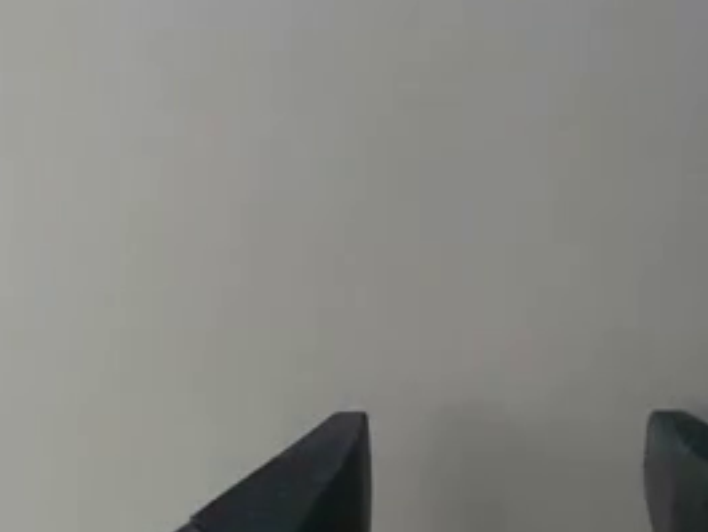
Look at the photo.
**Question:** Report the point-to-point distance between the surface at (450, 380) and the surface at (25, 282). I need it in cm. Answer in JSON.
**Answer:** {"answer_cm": 8.3}

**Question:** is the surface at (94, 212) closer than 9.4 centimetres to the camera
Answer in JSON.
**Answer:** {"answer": false}

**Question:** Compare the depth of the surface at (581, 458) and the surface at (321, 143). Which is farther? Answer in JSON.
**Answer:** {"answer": "surface at (321, 143)"}

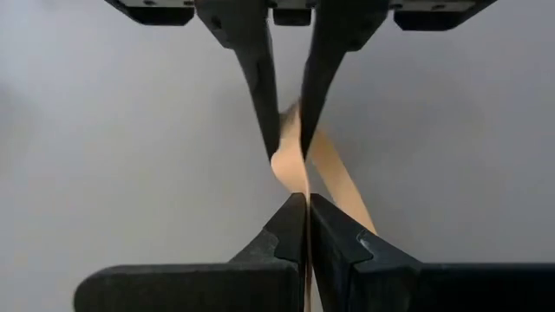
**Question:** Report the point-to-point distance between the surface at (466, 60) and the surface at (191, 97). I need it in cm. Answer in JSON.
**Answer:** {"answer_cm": 22.1}

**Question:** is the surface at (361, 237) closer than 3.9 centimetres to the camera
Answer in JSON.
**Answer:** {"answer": false}

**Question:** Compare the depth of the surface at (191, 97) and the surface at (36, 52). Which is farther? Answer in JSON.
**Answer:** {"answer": "surface at (36, 52)"}

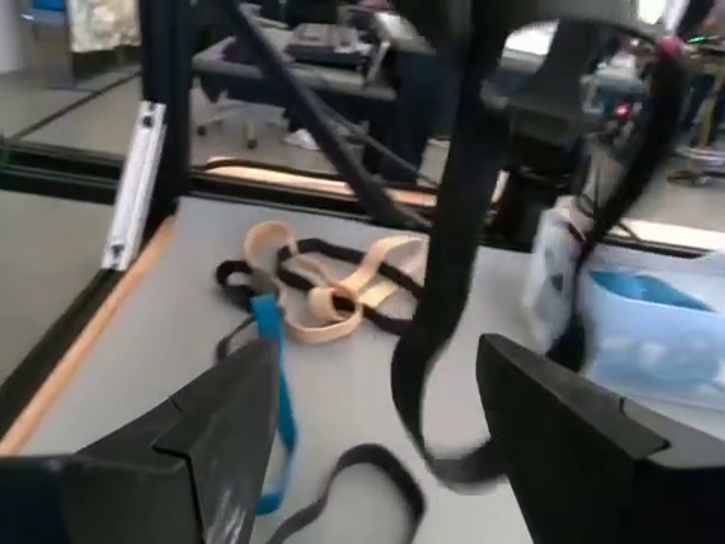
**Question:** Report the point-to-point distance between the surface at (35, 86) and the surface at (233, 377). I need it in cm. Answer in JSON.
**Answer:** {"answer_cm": 425.2}

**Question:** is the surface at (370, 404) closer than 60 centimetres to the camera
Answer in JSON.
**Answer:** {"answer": true}

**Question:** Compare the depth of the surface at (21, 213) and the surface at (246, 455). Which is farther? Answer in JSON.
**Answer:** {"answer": "surface at (21, 213)"}

